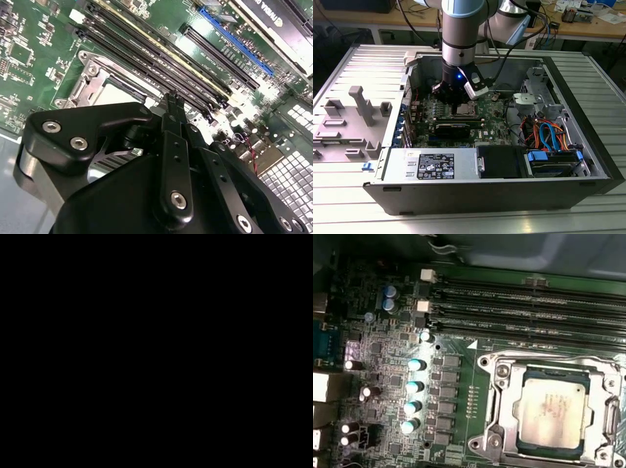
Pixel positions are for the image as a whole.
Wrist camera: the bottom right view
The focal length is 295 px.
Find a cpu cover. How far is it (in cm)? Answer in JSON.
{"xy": [499, 422], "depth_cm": 18.9}
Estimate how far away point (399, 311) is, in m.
0.200
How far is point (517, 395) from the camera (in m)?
0.187
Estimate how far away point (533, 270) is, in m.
0.195
